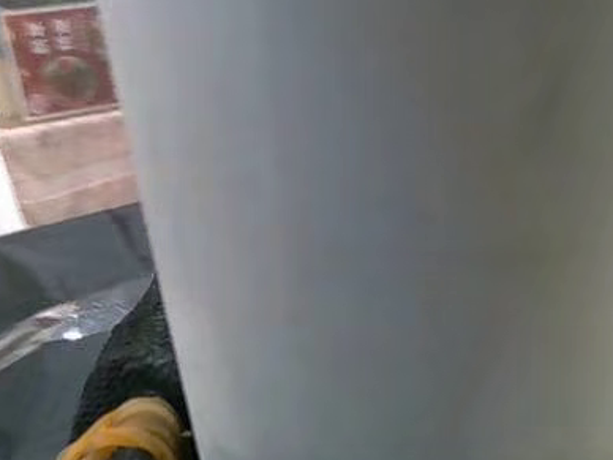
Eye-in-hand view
The camera is separated from pixel x=451, y=40 by 4.3 cm.
The camera is separated from pixel x=575, y=59 by 4.4 cm.
In camera coordinates, pixel x=435, y=15 has a depth of 4.3 cm.
Measured from the camera, pixel x=381, y=274 is 5.2 cm away.
Going straight from pixel x=575, y=59 to pixel x=364, y=73 covers 1.5 cm.
